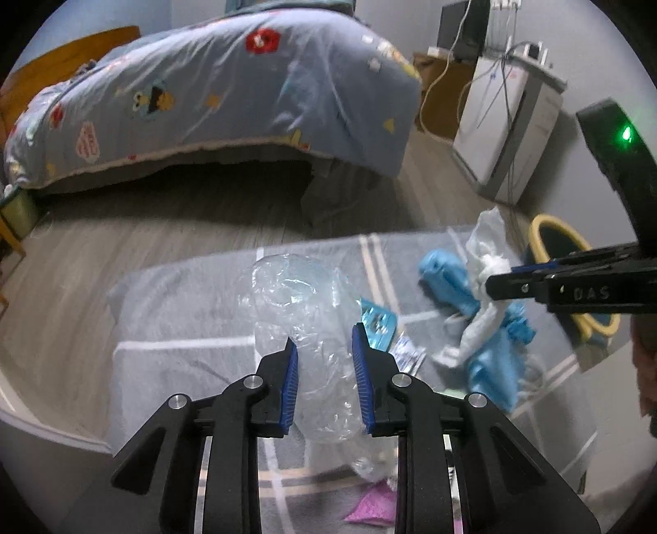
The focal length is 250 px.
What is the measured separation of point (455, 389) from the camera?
192mm

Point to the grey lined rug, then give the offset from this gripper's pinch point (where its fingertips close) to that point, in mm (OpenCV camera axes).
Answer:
[173, 321], offset (-150, 13, 77)

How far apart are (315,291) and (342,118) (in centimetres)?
44.2

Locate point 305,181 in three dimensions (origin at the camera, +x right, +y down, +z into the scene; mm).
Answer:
(-75, -288, 775)

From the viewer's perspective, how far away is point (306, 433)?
0.116m

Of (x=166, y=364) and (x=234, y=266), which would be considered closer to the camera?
(x=166, y=364)

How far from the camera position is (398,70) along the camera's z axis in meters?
0.382

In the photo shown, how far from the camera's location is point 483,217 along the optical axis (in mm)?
175

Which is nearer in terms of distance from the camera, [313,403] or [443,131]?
[313,403]

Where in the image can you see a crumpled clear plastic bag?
(304, 312)

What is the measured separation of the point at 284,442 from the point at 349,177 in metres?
0.597

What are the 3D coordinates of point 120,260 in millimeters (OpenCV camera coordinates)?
(-570, -30, 517)

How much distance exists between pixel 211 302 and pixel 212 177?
70.7 centimetres

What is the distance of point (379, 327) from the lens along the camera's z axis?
221mm

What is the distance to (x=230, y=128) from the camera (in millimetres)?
479

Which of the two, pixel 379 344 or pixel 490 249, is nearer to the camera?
pixel 490 249

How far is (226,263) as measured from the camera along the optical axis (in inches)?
10.04

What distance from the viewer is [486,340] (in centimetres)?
16.6

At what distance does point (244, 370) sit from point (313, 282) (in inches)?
4.25

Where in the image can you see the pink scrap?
(372, 507)
